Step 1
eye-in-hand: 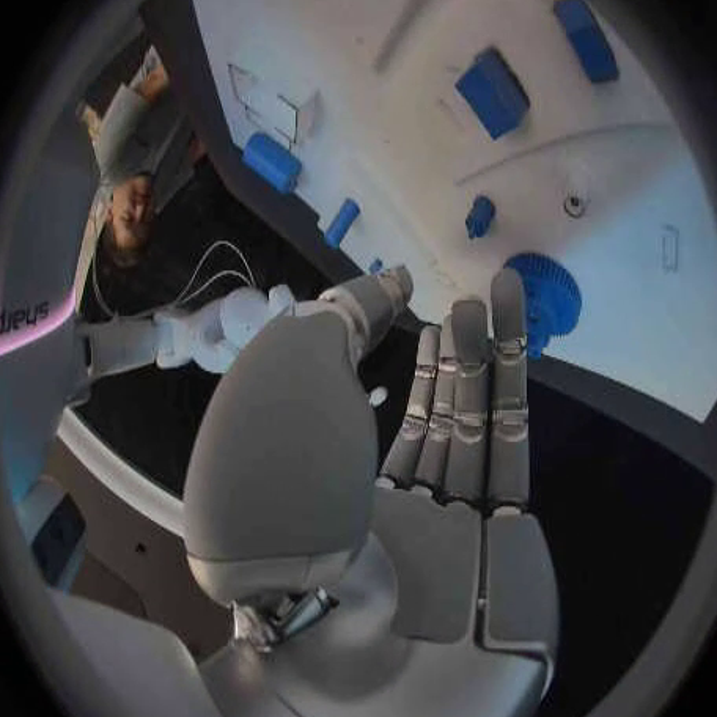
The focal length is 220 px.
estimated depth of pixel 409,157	4.3 inches
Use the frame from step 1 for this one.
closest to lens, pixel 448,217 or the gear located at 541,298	The gear located at 541,298
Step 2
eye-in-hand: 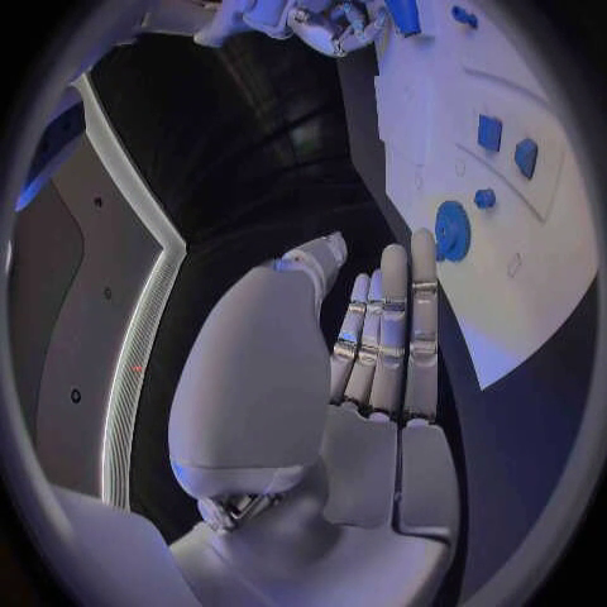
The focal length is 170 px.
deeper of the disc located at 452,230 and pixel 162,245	Pixel 162,245
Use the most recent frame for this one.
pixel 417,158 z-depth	8.0 inches
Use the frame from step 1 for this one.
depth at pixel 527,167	2.5 inches
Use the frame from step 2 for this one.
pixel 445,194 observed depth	6.5 inches
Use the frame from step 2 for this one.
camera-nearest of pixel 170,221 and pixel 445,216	Pixel 445,216
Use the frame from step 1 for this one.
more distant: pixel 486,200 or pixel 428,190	Pixel 428,190
